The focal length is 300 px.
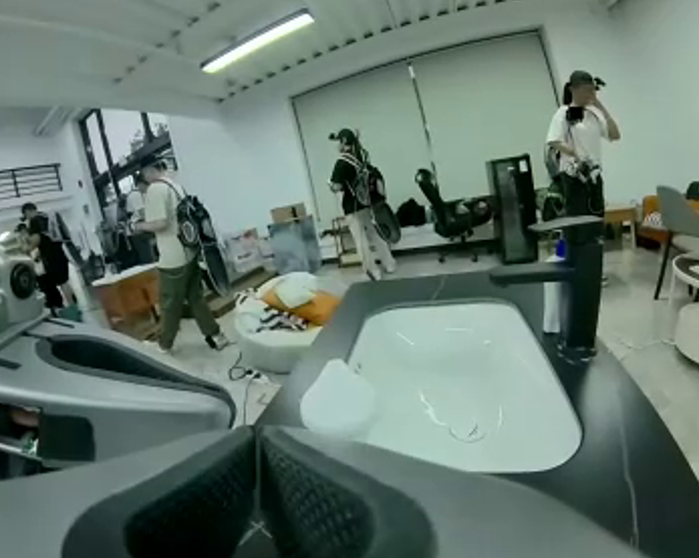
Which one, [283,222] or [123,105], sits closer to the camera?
[123,105]

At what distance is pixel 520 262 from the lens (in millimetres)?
3365

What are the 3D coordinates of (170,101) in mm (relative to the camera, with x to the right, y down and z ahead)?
(-2375, -2566, 3397)

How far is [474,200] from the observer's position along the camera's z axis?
3870mm

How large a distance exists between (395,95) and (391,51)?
0.611m

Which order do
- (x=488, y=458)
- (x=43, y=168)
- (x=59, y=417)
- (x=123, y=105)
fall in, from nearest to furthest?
(x=59, y=417) < (x=488, y=458) < (x=123, y=105) < (x=43, y=168)

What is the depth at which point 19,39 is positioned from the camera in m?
1.074

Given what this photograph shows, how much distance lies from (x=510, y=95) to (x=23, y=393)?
4.957 m

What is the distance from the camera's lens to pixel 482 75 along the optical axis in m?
3.685

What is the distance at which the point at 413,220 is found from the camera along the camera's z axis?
172.97 inches

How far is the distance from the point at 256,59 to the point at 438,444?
14.678 ft

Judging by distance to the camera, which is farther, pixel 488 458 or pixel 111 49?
pixel 111 49

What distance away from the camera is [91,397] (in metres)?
0.074

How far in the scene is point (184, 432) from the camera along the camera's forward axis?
9.1 cm

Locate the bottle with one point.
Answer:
(335, 403)

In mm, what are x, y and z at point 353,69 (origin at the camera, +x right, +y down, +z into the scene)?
(201, -2937, 3891)

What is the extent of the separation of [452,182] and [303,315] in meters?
3.132

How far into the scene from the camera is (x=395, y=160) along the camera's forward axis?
14.100ft
